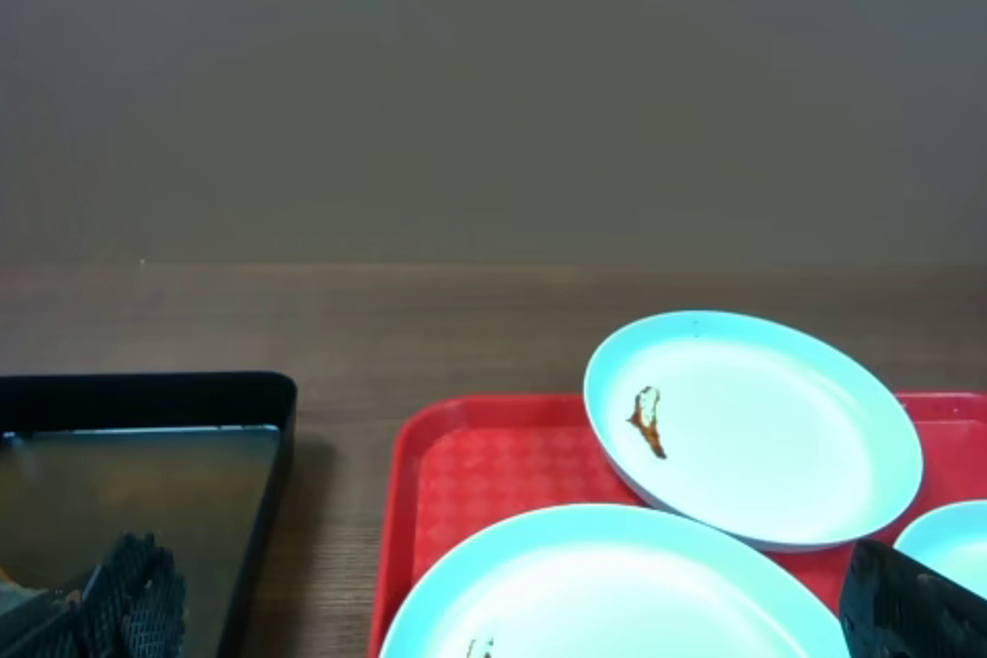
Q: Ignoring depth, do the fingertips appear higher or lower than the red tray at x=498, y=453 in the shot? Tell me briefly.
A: The fingertips are lower in the shot.
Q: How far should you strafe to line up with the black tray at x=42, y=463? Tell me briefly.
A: 9.9 inches left or so.
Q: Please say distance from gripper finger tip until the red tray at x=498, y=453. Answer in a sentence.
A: It's 11.1 inches.
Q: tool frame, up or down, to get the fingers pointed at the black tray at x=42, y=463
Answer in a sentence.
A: You'd move down.
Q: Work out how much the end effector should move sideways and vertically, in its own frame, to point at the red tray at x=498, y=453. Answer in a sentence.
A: You'd move 0.3 inches left and 5.9 inches down.
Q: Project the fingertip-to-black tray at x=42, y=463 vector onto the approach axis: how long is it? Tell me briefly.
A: 8.5 inches ahead.
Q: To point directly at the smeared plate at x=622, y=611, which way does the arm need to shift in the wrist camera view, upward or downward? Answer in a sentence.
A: The gripper should go down.
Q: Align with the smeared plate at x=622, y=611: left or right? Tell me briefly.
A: Right, I think.
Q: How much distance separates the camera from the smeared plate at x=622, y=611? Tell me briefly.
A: Approximately 11.3 inches.
